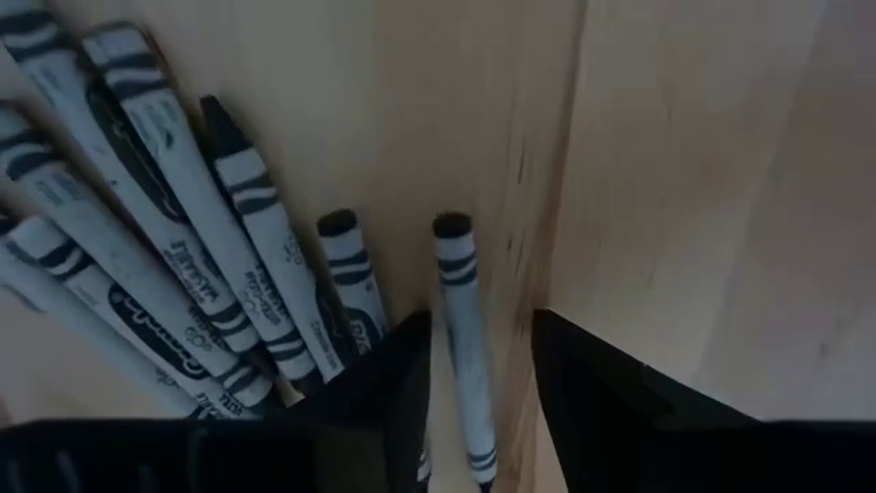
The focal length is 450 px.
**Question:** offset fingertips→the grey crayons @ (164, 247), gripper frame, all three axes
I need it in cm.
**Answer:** 6.6 cm left, 2.5 cm up, 1.3 cm back.

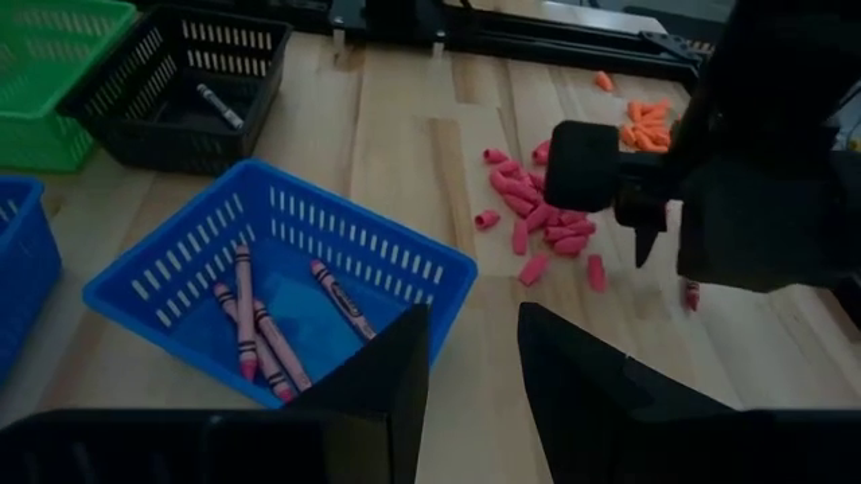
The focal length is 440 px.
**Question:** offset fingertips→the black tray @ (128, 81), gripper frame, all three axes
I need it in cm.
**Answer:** 23.9 cm left, 5.6 cm up, 24.6 cm forward.

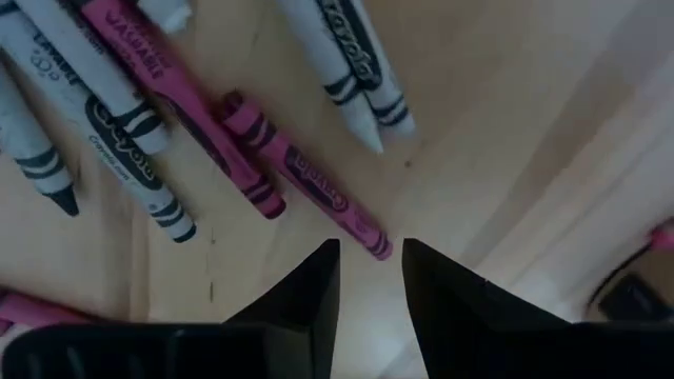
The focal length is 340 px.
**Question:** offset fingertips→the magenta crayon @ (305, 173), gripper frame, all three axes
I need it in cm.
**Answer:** 2.1 cm left, 2.5 cm up, 0.2 cm forward.

